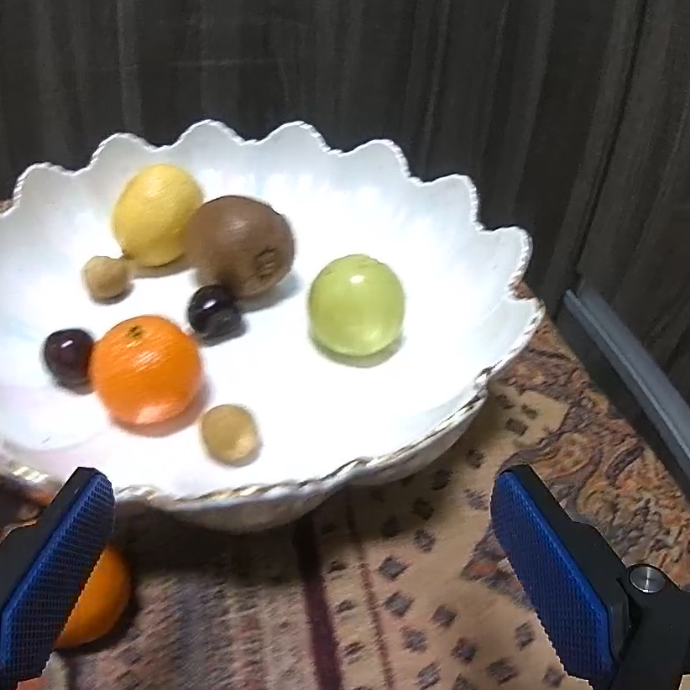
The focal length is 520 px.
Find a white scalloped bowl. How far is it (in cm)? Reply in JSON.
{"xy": [333, 424], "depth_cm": 21.9}
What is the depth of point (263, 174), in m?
0.335
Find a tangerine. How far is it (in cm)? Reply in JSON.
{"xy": [147, 375], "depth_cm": 19.5}
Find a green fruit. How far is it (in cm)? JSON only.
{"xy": [357, 299], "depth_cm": 23.0}
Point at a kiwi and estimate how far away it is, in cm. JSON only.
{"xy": [240, 243], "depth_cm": 25.4}
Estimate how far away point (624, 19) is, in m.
0.294
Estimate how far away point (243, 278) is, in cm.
25.8
